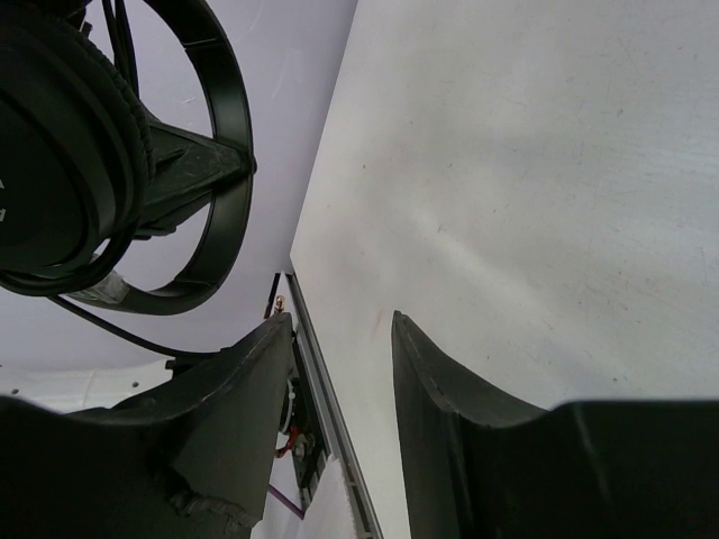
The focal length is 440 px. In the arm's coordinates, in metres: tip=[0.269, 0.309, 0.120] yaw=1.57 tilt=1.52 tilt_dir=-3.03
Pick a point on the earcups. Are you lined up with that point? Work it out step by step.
Earcups: pixel (52, 168)
Where the gripper would land if it went straight down: (341, 324)
Gap right in the image ~ 0.025 m, ignoring height (the point only appears left of the landing spot because of the viewpoint)
Gap up in the image ~ 0.013 m
Image right, in the arm's axes = (cos(yaw), sin(yaw)) = (cos(1.57), sin(1.57)) = (0.001, 1.000)
Image up, in the arm's axes = (-sin(yaw), cos(yaw)) = (-1.000, 0.001)
Move = gap right * image right + gap up * image up = 0.025 * (0.001, 1.000) + 0.013 * (-1.000, 0.001) = (-0.013, 0.025) m
New position = tip + move = (0.269, 0.309) + (-0.013, 0.025) = (0.256, 0.334) m
Distance to move = sqrt((-0.013)**2 + 0.025**2) = 0.028 m
Lined up (within 0.02 m)? 0.028 >= 0.02, so no
